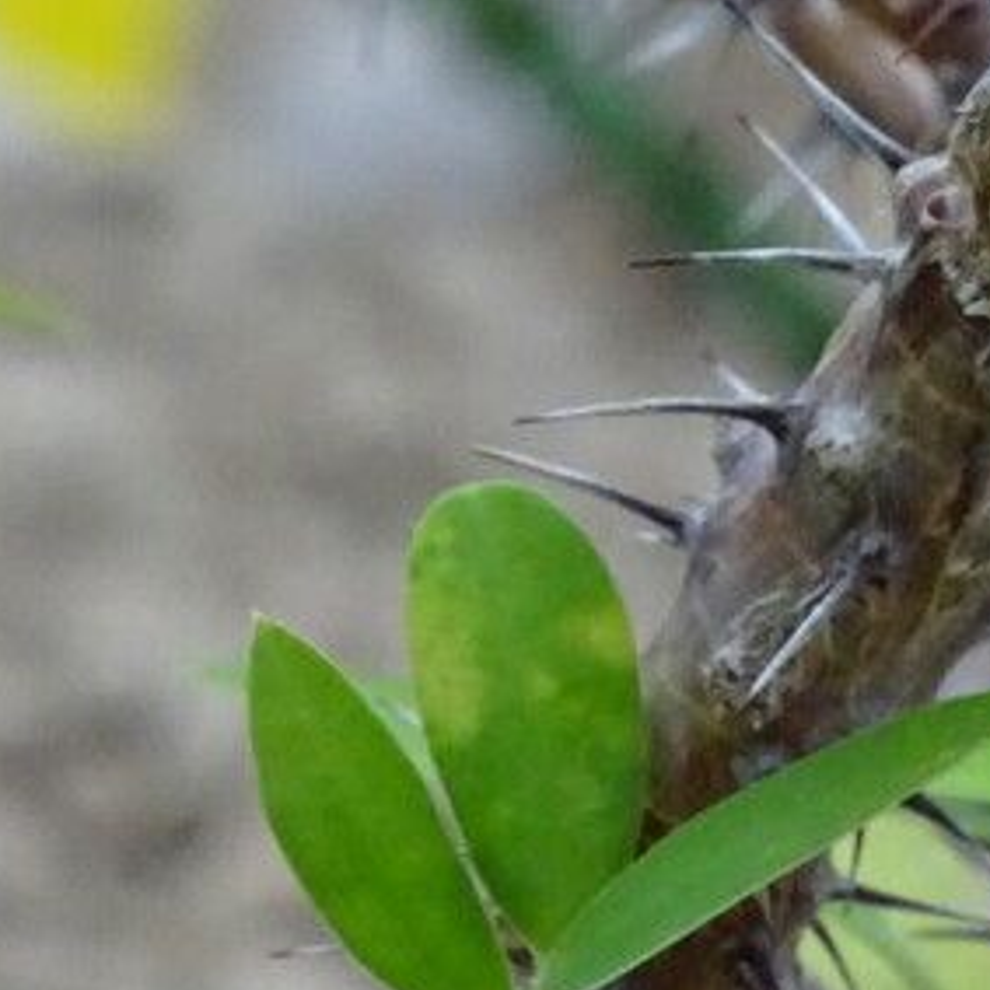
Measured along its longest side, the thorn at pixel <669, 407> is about 1.9 centimeters.
